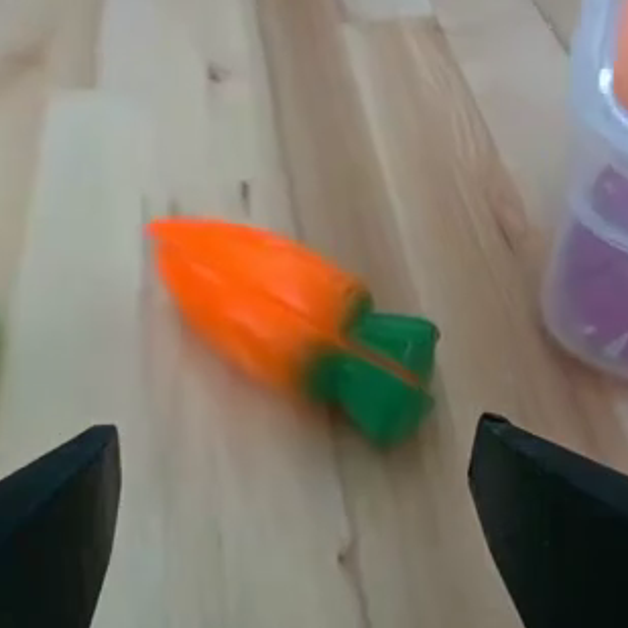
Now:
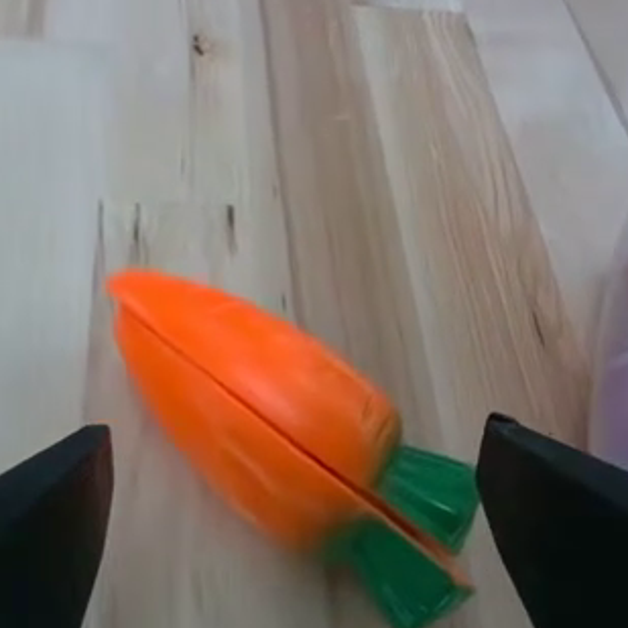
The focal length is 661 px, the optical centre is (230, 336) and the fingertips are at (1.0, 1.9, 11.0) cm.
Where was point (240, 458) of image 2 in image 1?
[248, 325]
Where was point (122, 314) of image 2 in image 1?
[165, 249]
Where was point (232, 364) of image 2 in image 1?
[240, 265]
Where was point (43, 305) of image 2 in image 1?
[106, 267]
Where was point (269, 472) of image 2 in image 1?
[266, 329]
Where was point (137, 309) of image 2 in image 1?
[175, 243]
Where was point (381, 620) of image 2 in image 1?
[374, 452]
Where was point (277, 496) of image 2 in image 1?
[274, 347]
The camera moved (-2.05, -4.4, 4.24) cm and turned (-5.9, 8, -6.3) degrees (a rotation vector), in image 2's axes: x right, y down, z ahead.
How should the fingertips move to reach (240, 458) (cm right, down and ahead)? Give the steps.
Same point in image 1: (248, 325)
Lens distortion: small
Corrected for the turn = (248, 325) rotated by (5.9, -8, 6.3) degrees = (160, 253)
Parallax in y = 253 - 458 = -205 px
Pixels from centre = 253 - 336 = -83 px
Depth = (focal length * move down - pixels from centre * move ahead) / parallax = (661 * (-4.4) - (-83) * 4.24) / (-205) = (-2908.4 - (-351.92)) / (-205) = -2556.48 / (-205) = 12.5 cm
Right of the camera = (x - centre x) * depth / focal length = (240 - 230) * 12.5 / 661 = 0.2 cm
Down from the camera = (y - centre y) * depth / focal length = (458 - 336) * 12.5 / 661 = 2.3 cm
From the fingertips = (right, down, depth) - fingertips = (0.2, 2.3, 12.5) - (1.0, 1.9, 11.0) = (-0.8, 0.4, 1.5) cm
Would the fingertips close on that exact spot? maybe
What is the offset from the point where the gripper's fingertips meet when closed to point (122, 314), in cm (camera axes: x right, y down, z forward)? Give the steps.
Same point in image 1: (165, 249)
Lens distortion: small
Corrected for the turn = (165, 249) rotated by (5.9, -8, 6.3) degrees = (82, 164)
Parallax in y = 164 - 314 = -150 px
Pixels from centre = 164 - 336 = -172 px
Depth = (focal length * move down - pixels from centre * move ahead) / parallax = (661 * (-4.4) - (-172) * 4.24) / (-150) = (-2908.4 - (-729.28)) / (-150) = -2179.12 / (-150) = 14.5 cm
Right of the camera = (x - centre x) * depth / focal length = (122 - 230) * 14.5 / 661 = -2.4 cm
Down from the camera = (y - centre y) * depth / focal length = (314 - 336) * 14.5 / 661 = -0.5 cm
From the fingertips = (right, down, depth) - fingertips = (-2.4, -0.5, 14.5) - (1.0, 1.9, 11.0) = (-3.4, -2.4, 3.5) cm
Would the fingertips close on that exact spot? no
